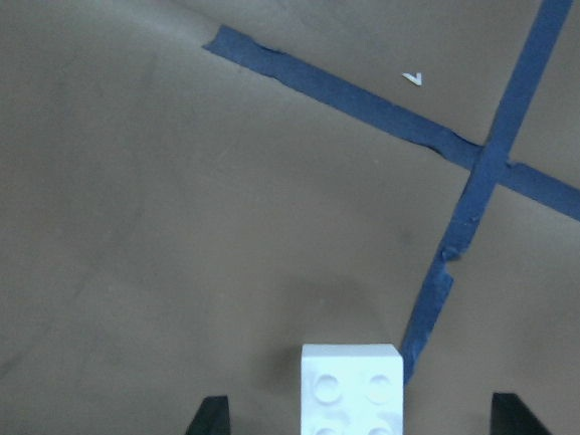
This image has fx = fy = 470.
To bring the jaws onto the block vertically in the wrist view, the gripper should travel 1.6 cm up.
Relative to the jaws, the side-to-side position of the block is 0.3 cm to the left.
